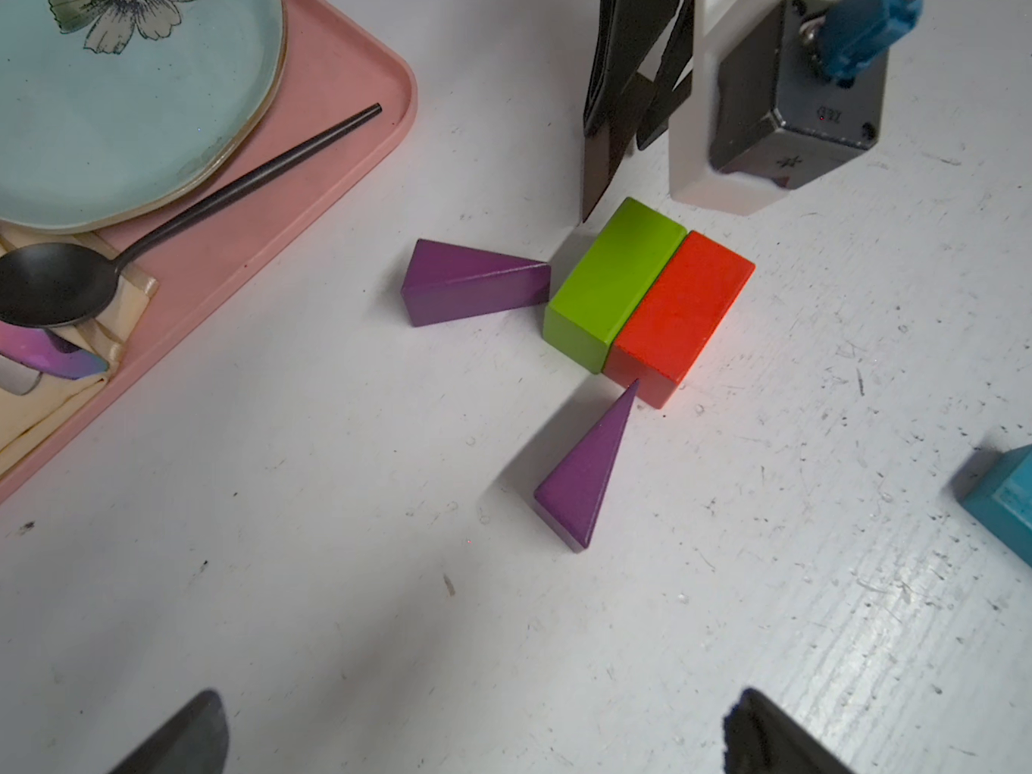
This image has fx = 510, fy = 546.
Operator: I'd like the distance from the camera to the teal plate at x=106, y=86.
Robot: 29.0 cm
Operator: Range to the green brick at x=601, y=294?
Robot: 20.5 cm
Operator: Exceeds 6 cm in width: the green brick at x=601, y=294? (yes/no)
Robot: no
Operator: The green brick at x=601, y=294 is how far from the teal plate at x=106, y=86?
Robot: 30.3 cm
